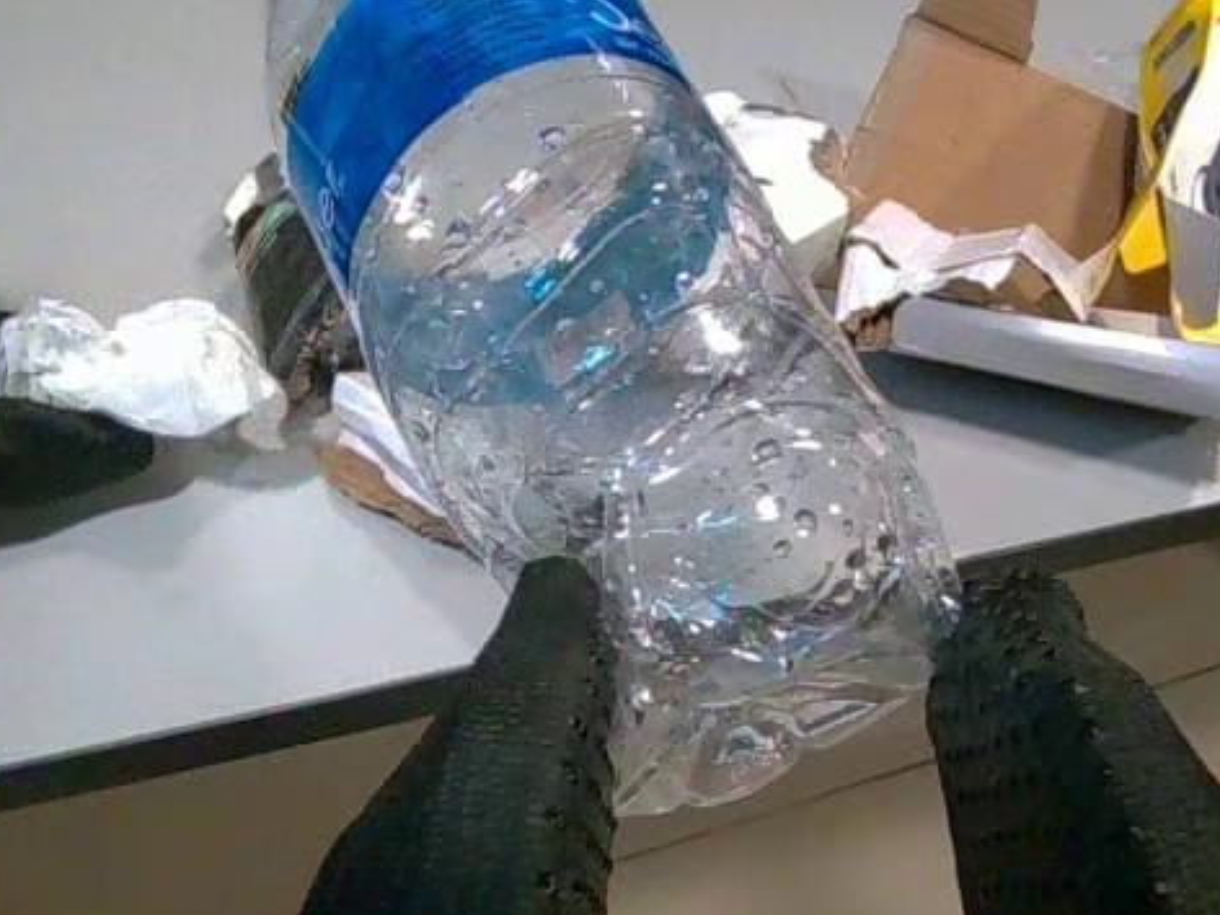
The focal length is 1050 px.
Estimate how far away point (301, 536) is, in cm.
26.0
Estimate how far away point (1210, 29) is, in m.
0.34
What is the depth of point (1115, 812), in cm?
6.6
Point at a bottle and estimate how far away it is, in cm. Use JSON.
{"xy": [621, 389], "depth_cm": 10.5}
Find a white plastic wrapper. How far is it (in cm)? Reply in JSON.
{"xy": [174, 370], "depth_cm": 24.2}
